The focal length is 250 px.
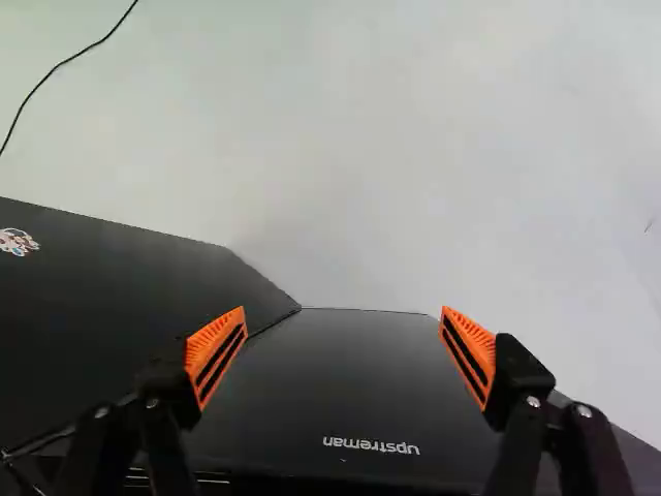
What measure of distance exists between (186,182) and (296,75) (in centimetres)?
63.6

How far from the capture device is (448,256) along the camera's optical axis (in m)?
0.905

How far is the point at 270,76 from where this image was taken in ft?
3.353

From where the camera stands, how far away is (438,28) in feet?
3.186

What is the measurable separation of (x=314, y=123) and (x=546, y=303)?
1095 mm

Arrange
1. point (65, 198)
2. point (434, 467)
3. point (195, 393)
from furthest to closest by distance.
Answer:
1. point (65, 198)
2. point (434, 467)
3. point (195, 393)

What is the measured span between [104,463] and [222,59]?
1.407 metres

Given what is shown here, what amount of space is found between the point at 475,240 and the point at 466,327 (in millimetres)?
865

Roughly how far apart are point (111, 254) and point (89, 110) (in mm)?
1216

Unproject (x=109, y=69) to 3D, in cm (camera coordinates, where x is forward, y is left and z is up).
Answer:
(109.8, 107.3, 88.0)

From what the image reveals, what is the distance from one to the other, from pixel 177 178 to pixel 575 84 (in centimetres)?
161.4

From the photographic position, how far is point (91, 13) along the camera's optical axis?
1.129 m

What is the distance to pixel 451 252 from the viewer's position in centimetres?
90.5

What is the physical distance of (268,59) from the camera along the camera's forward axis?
3.375ft

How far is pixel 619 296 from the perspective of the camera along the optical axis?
2.750 ft

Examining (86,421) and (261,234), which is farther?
(261,234)

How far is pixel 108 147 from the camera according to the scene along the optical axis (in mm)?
1063

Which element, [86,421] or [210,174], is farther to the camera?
[210,174]

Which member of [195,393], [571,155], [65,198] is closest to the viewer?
[195,393]

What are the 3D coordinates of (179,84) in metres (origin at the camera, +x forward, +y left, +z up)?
(1.059, 0.707, 0.764)

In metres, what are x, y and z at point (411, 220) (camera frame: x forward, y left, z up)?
(0.925, -0.265, 0.144)

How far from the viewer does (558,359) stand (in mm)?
845

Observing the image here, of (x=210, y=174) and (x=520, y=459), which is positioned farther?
(x=210, y=174)
